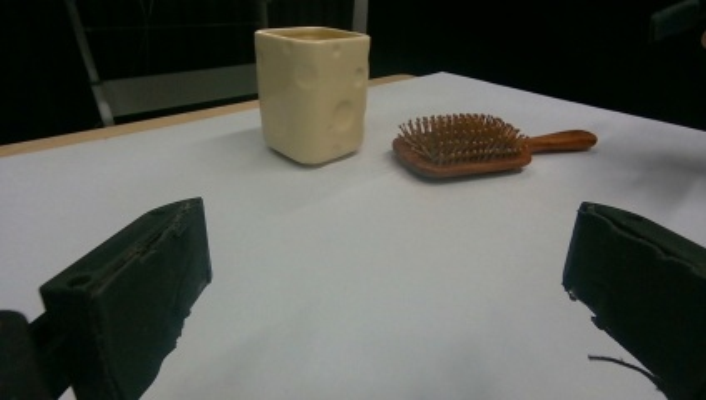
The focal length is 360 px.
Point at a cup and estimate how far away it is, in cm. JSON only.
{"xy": [312, 92], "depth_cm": 29.8}
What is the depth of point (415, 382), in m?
0.163
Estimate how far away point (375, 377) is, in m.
0.164
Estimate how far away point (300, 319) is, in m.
0.190
